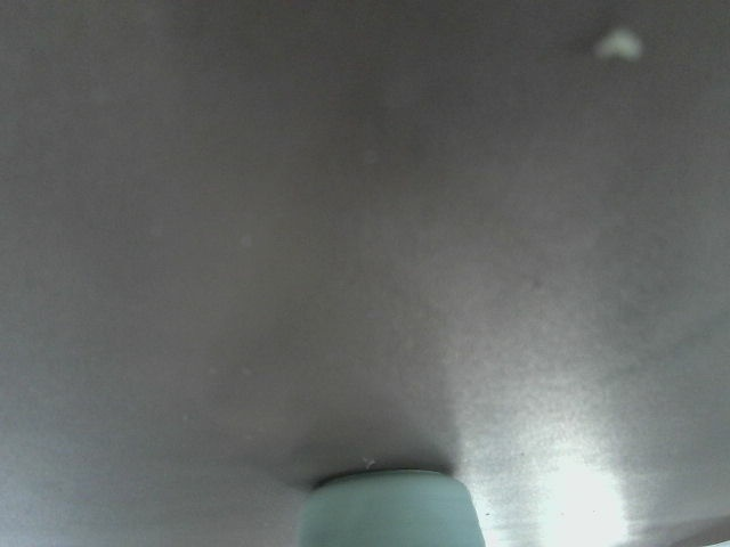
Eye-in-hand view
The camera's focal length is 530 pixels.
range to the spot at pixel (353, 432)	0.13m
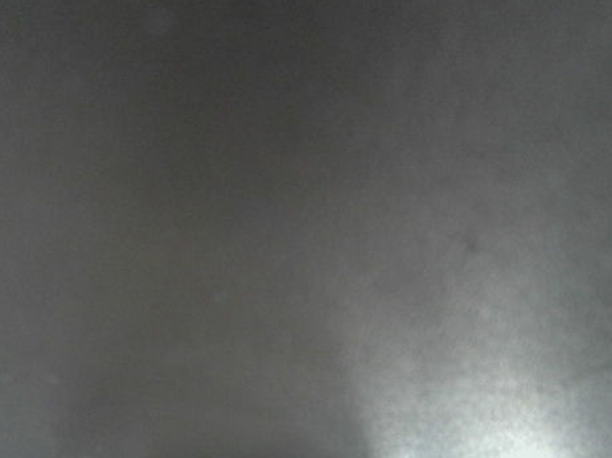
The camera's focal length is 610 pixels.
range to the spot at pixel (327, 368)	0.08m
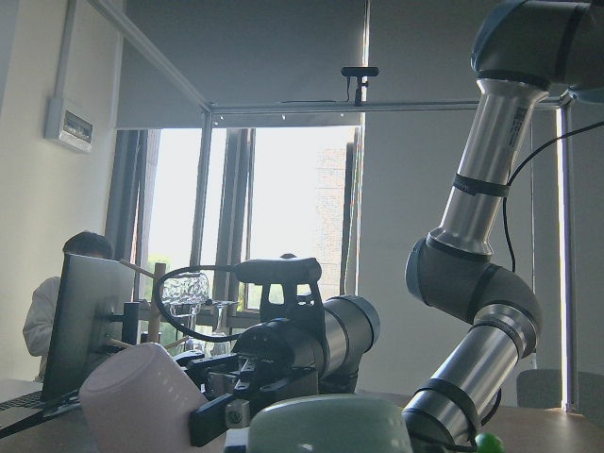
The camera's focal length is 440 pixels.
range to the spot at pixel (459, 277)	0.63m
